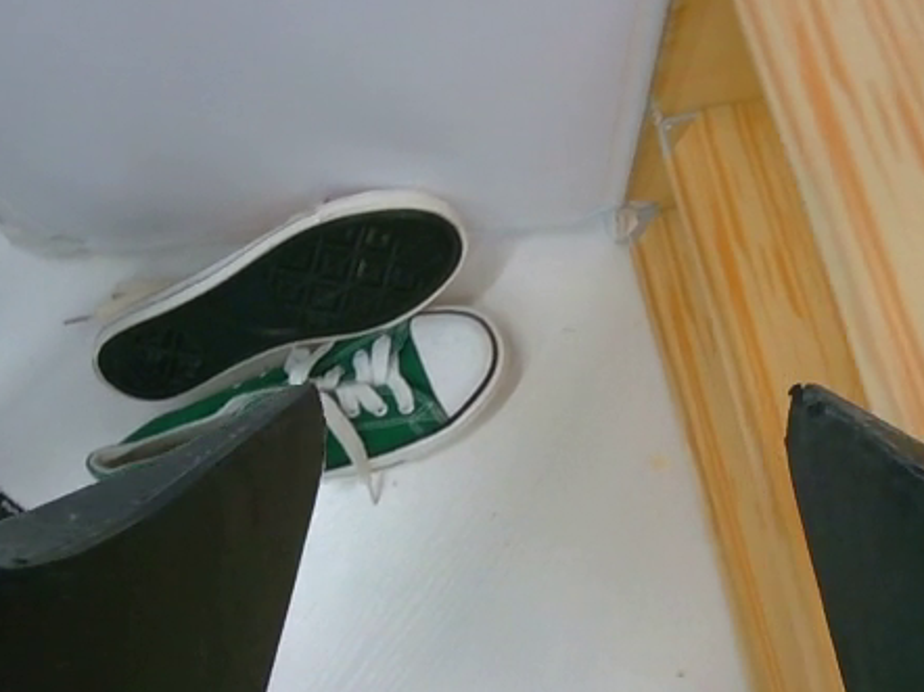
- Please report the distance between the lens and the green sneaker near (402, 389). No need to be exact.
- 521 millimetres.
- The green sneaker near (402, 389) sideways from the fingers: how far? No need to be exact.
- Left by 99 millimetres.
